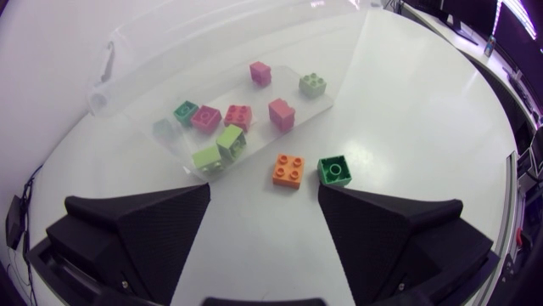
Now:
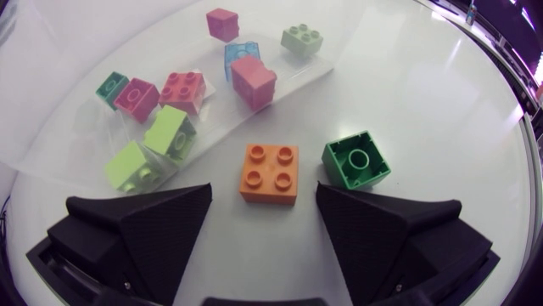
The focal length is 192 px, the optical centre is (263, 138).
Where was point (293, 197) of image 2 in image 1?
[298, 183]
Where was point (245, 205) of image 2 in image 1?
[272, 185]
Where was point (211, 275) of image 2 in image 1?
[249, 223]
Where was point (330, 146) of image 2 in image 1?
[321, 160]
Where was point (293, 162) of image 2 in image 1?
[301, 166]
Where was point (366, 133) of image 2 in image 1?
[342, 156]
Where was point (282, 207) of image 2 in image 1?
[292, 189]
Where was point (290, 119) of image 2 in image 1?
[303, 141]
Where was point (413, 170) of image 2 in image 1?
[374, 181]
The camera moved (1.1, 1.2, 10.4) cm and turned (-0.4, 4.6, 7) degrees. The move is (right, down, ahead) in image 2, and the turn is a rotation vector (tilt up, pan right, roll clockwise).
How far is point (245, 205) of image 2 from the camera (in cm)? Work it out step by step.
Same point in image 1: (272, 185)
Lens distortion: small
With the camera's turn undone = (272, 185) rotated by (0.4, -4.6, -7) degrees = (262, 183)
Shift in y = 183 - 205 = -22 px
Pixels from centre = 183 - 138 = 45 px
Depth = (focal length * move down - pixels from centre * move ahead) / shift = (192 * 1.2 - 45 * 10.4) / (-22) = (230.4 - 468) / (-22) = -237.6 / (-22) = 10.8 cm
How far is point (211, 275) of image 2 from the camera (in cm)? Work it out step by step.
Same point in image 1: (249, 223)
Lens distortion: too large to triangulate
Depth by eye: about 9.1 cm
